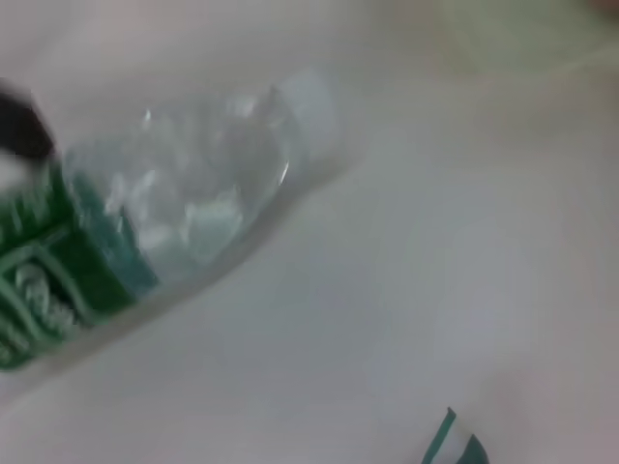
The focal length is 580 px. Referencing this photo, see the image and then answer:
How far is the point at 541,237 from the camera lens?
23.7cm

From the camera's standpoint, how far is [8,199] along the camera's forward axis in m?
0.203

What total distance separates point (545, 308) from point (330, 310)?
8.3 cm

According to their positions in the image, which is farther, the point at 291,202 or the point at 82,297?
the point at 291,202

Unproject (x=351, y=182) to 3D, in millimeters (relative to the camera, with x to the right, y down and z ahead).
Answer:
(15, -22, 254)

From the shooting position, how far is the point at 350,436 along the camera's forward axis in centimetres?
22.1

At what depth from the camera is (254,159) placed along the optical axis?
0.730 ft

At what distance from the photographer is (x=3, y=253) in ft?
0.640

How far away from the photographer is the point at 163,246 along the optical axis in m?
0.212

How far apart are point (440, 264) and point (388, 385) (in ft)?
0.173

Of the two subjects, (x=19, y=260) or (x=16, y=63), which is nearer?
(x=19, y=260)

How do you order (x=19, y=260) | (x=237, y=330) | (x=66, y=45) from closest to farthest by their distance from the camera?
(x=19, y=260) < (x=237, y=330) < (x=66, y=45)

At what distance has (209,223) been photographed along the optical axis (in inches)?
8.69

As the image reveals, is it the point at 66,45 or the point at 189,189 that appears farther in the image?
the point at 66,45

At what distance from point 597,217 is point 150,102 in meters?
0.204

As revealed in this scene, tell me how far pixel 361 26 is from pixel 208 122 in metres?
0.102

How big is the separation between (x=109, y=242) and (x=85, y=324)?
3.3 centimetres

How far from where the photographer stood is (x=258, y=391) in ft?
0.757

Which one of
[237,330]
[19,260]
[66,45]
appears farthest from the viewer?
[66,45]

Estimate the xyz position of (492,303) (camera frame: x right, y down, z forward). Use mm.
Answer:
(69, 27, 231)

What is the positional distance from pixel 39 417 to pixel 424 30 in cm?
23.5

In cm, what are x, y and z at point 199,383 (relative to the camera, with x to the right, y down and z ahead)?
(-4.6, 6.0, 23.5)

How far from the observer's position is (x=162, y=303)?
0.811ft
